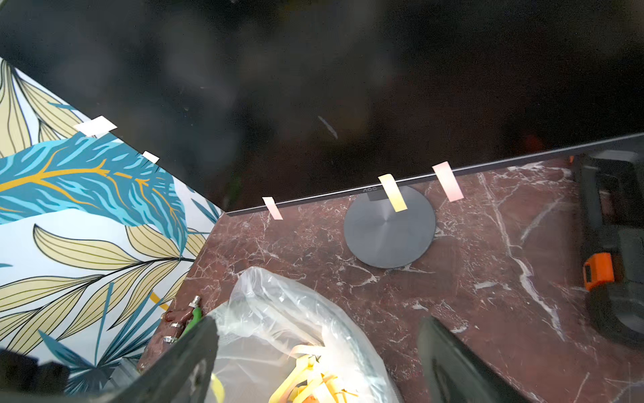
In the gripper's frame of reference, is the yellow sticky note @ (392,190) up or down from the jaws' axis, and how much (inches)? 2.4 in down
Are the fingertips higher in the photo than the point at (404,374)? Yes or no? yes
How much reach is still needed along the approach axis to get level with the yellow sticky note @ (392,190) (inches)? about 10.3 in
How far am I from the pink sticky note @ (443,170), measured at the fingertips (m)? about 0.294 m
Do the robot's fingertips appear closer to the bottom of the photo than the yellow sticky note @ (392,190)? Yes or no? yes
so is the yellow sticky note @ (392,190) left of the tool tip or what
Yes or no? no
